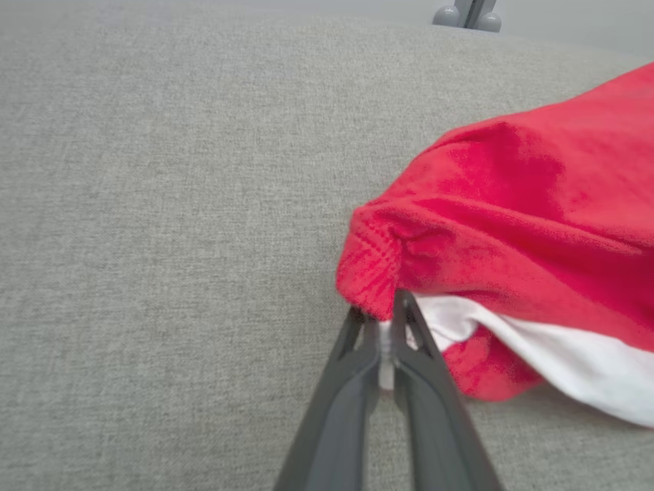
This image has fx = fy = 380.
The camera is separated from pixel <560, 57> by 28.3 cm.
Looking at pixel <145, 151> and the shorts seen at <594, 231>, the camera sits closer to the shorts seen at <594, 231>.
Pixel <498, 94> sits 23.3 cm from the camera.
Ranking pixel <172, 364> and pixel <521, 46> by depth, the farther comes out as pixel <521, 46>.
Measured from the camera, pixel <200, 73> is 22.6 cm away.
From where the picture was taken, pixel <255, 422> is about 12.2 cm away.
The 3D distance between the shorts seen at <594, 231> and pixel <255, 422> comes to 12.4 cm.
